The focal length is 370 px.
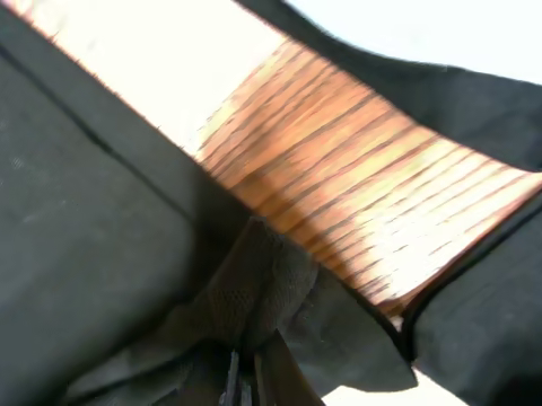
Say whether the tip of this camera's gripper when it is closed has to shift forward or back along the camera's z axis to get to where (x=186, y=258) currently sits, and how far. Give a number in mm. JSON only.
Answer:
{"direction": "forward", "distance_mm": 60}

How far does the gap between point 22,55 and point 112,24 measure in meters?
0.038

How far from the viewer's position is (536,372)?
0.166 m

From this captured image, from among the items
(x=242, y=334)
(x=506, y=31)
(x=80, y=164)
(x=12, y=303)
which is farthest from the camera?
(x=12, y=303)

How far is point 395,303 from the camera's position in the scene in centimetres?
16.1

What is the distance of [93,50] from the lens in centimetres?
12.8

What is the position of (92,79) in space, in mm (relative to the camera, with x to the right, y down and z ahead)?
(-67, -46, 132)

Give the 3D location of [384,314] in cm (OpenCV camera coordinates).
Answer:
(4.9, 4.8, 16.3)

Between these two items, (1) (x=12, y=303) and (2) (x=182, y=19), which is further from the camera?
(1) (x=12, y=303)

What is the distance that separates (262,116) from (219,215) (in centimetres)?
4.3

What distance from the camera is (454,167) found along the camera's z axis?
0.463ft

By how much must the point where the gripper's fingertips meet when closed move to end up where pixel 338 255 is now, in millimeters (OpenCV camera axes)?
(34, -13, 60)

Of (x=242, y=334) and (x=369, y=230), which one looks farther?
(x=369, y=230)

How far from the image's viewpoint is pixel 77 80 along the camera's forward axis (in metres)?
0.132

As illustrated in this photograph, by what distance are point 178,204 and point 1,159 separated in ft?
0.248

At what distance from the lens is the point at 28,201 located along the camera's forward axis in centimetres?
14.7

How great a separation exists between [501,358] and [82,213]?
7.49 inches

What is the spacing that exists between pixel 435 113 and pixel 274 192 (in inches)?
2.52

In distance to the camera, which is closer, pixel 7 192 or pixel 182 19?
pixel 182 19

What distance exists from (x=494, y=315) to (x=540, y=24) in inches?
4.34

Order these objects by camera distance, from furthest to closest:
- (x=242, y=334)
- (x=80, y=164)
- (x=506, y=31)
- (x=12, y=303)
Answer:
(x=12, y=303), (x=80, y=164), (x=506, y=31), (x=242, y=334)

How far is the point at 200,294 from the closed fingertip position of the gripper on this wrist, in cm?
6.9

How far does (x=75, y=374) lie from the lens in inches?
7.12

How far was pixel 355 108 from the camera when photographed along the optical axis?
13.4 centimetres

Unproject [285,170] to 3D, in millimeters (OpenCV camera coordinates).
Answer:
(5, -12, 142)

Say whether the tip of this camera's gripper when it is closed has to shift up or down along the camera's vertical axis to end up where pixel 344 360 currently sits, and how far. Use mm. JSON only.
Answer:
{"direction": "down", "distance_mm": 33}

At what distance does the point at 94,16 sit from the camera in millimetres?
124
